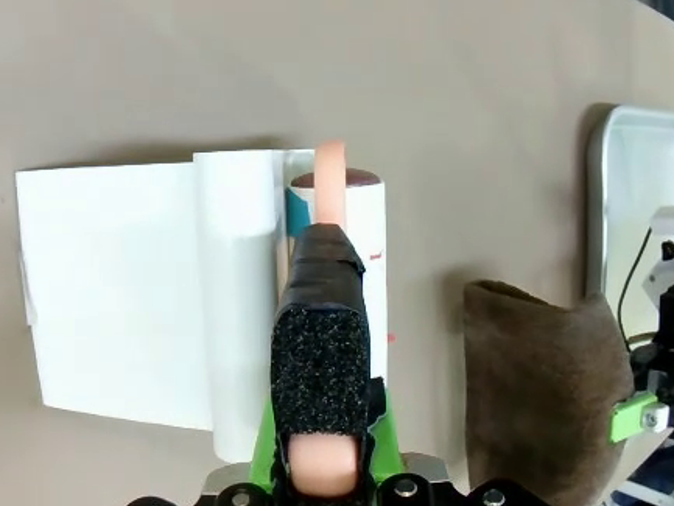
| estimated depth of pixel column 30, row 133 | 20 cm |
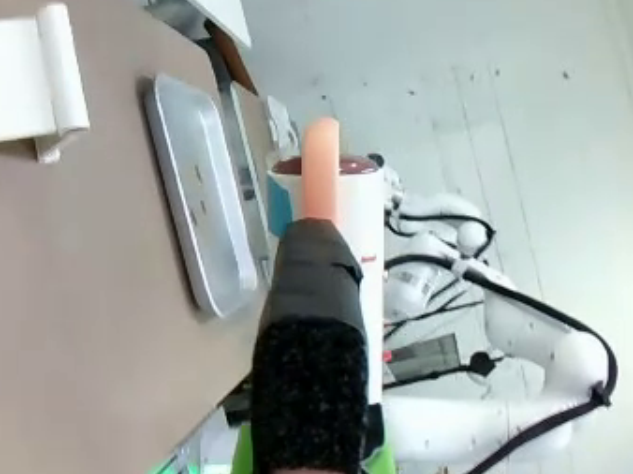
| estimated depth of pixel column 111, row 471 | 59 cm |
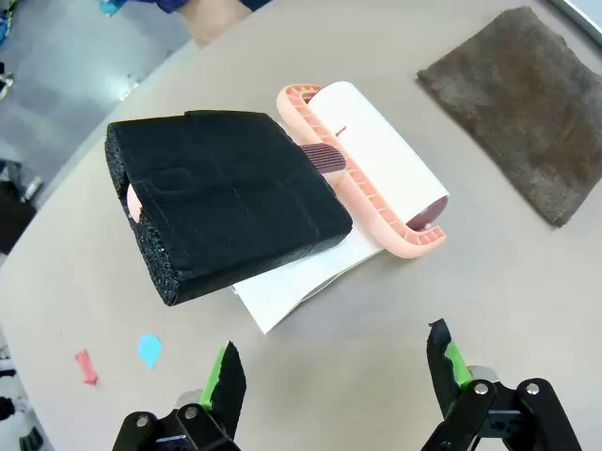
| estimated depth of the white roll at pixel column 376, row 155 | 19 cm |
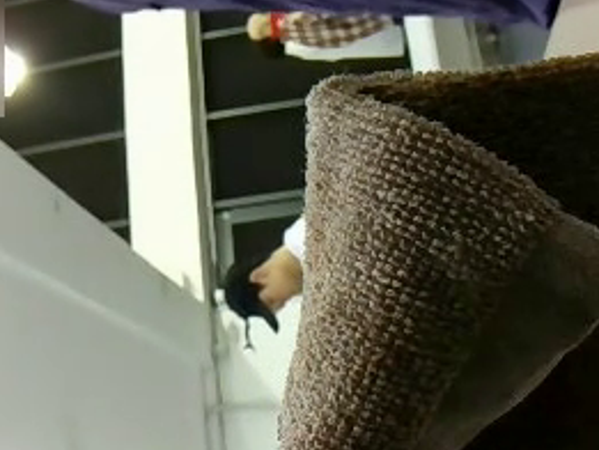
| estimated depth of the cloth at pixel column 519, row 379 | 11 cm |
